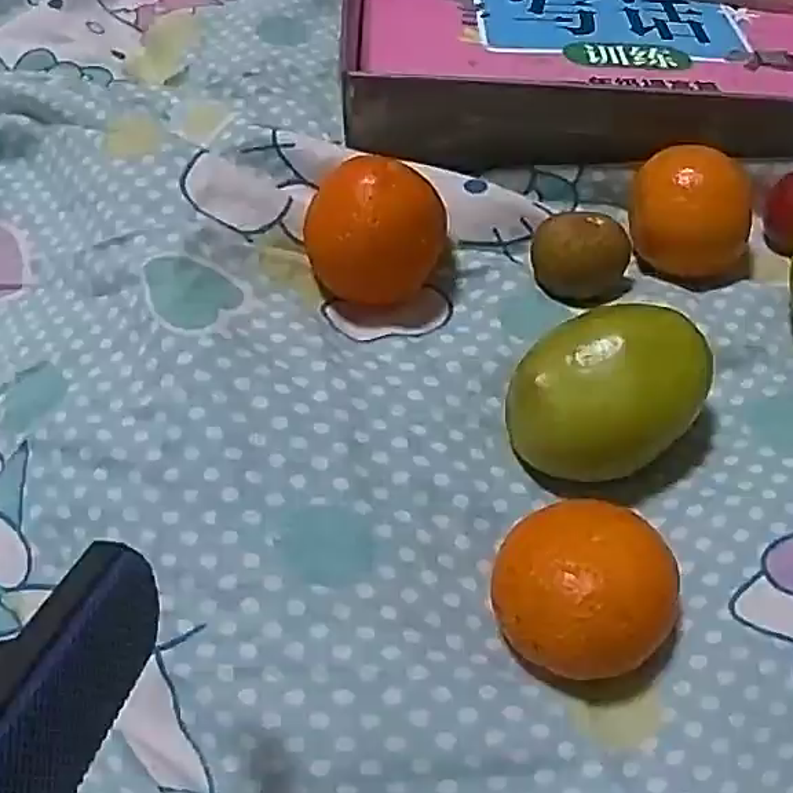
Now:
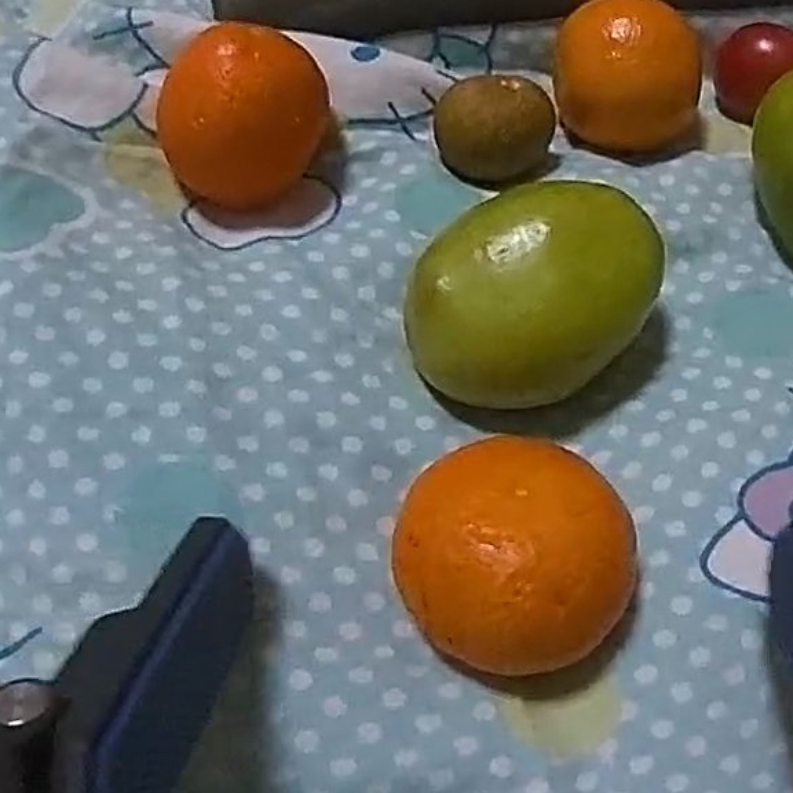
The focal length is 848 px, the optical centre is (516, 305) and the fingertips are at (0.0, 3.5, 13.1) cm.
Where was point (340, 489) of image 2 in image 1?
[450, 534]
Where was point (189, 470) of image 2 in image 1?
[334, 511]
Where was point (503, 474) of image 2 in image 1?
[582, 524]
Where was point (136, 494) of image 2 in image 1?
[292, 526]
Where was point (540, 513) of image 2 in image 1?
[610, 554]
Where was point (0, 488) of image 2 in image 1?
[177, 514]
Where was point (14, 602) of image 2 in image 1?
[183, 604]
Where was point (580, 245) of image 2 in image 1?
[647, 356]
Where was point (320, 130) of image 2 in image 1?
[438, 249]
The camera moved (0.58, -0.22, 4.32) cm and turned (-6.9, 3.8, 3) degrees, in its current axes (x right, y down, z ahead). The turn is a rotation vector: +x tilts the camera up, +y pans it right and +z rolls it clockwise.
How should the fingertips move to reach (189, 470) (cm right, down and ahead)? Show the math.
In image 1: (334, 511)
Lens distortion: too large to triangulate
Depth ~ 13.1 cm
Right of the camera ~ -5.4 cm
Down from the camera ~ 2.7 cm
Offset = (right, down, depth) - fingertips = (-5.4, 2.7, 13.1) - (0.0, 3.5, 13.1) = (-5.4, -0.8, 0.0) cm
If I closed now, would that point be between the fingertips? no
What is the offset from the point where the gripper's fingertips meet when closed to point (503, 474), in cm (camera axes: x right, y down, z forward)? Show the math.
In image 1: (582, 524)
Lens distortion: too large to triangulate
Depth ~ 12.5 cm
Right of the camera = (x - centre x) * depth / focal length = (503 - 516) * 12.5 / 848 = -0.2 cm
Down from the camera = (y - centre y) * depth / focal length = (474 - 305) * 12.5 / 848 = 2.5 cm
Offset = (right, down, depth) - fingertips = (-0.2, 2.5, 12.5) - (0.0, 3.5, 13.1) = (-0.2, -1.0, -0.6) cm
If I closed now, would that point be between the fingertips? maybe
